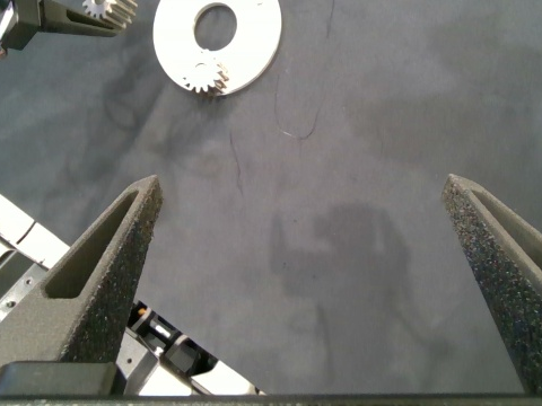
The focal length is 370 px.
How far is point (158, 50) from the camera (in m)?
0.391
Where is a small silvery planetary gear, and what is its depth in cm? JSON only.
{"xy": [207, 78], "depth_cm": 35.8}
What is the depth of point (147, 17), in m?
0.399
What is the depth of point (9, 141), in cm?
43.8
